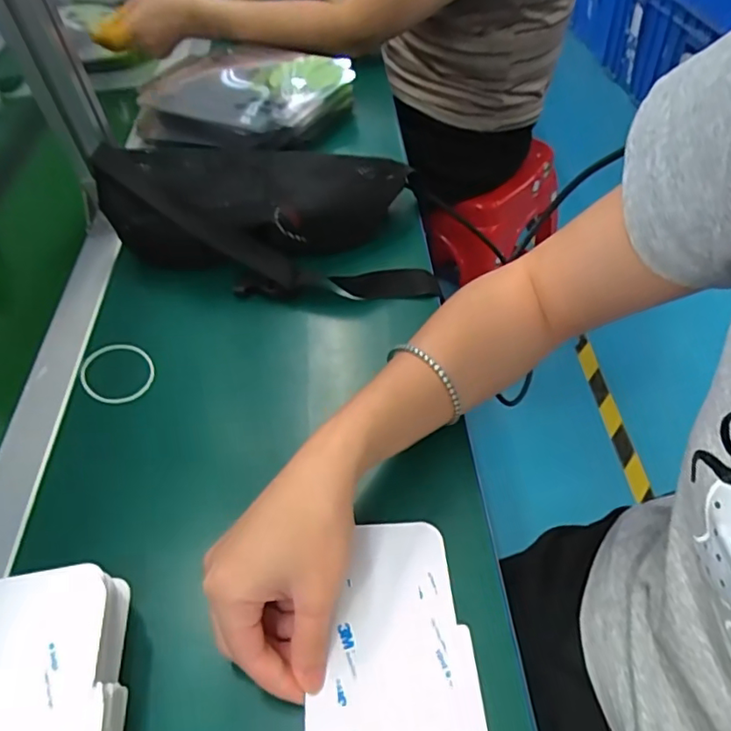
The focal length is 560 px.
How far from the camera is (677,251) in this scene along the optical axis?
0.926 feet

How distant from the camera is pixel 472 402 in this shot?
0.378 meters

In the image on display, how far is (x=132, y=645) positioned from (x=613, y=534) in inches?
13.63

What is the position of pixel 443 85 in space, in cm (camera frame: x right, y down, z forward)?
(12.2, -43.6, 87.7)

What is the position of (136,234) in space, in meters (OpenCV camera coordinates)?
(-0.205, -0.117, 0.505)

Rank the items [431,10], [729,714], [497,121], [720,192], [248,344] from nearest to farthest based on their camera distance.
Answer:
[720,192] → [729,714] → [248,344] → [431,10] → [497,121]

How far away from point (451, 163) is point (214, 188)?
534mm

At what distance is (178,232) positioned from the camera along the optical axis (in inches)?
18.74

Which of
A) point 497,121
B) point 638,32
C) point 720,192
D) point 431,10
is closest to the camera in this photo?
point 720,192

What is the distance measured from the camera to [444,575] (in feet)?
1.078

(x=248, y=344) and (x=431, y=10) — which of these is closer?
(x=248, y=344)

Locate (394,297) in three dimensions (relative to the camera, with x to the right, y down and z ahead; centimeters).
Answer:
(2.5, -5.8, 48.0)

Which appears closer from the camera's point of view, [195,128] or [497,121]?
[195,128]

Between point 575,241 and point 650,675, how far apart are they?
0.891ft

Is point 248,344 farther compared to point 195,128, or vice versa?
point 195,128

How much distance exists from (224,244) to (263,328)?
76 millimetres

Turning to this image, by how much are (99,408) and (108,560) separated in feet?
0.404

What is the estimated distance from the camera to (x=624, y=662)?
36.6cm

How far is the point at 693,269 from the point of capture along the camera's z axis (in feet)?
0.930

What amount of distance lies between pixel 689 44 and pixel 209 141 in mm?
1578

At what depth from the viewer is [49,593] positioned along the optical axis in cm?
28.9

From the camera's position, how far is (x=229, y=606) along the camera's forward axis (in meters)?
0.263

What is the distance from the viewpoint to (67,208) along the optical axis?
0.904 m
